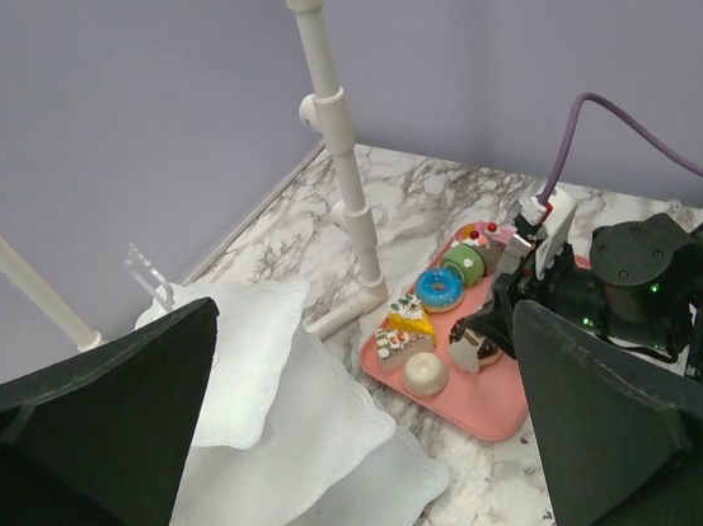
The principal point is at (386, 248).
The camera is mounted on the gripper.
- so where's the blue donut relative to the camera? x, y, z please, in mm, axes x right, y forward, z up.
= (75, 698, -54)
